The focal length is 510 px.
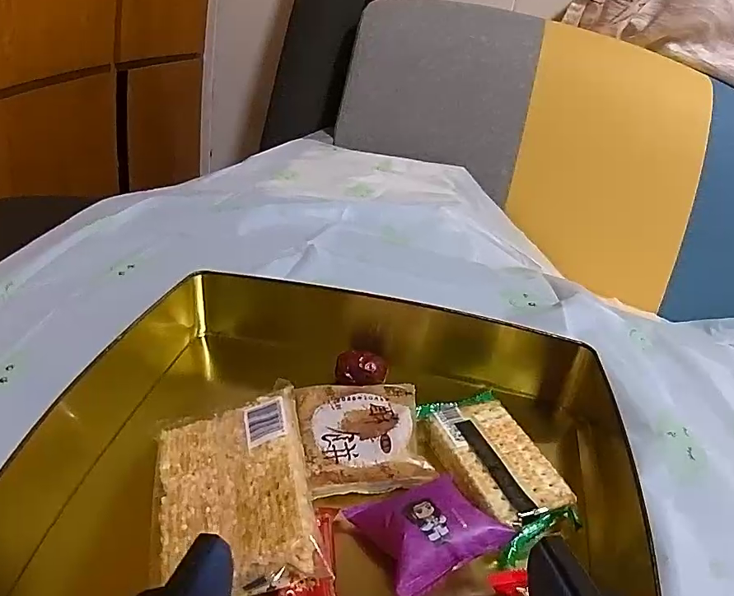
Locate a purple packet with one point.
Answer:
[424, 531]

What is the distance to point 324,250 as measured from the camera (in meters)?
0.505

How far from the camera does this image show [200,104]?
136.8cm

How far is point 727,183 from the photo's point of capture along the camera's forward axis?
0.848 m

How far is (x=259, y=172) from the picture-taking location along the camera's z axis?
0.761 meters

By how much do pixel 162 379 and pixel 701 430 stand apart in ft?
1.334

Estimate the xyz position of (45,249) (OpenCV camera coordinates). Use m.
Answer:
(-0.347, -0.070, 0.475)

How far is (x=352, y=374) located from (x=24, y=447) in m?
0.196

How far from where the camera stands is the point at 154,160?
1221 mm

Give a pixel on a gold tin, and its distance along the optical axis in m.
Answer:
(399, 311), 0.329 m

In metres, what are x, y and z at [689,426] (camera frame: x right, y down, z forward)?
(0.256, 0.090, 0.334)

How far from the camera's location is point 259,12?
1229 millimetres

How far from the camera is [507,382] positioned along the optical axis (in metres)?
0.333

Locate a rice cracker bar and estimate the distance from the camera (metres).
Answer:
[231, 481], 0.201 metres

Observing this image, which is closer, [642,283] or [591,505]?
[591,505]

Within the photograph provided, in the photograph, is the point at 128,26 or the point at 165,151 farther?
the point at 165,151

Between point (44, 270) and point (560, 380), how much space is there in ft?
1.552

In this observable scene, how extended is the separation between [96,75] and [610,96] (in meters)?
1.053

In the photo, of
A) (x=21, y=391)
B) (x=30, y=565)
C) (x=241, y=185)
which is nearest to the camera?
(x=30, y=565)

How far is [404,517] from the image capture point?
7.71 inches
